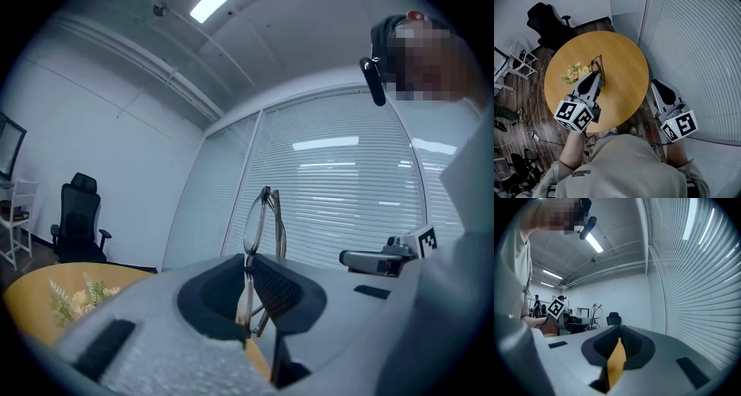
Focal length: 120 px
Relative to the camera, the spot at (148, 160) sits at a depth of 1.366m.
Given the spot at (156, 167) and the spot at (232, 249), the farther one from the lens is the spot at (156, 167).
From the viewpoint of this photo, the spot at (181, 217) is 1.347m away.
From the spot at (148, 160) to the spot at (156, 167) it is 0.165m.
Checking the spot at (327, 259) against the spot at (292, 170), the farther from the camera turns out to be the spot at (292, 170).
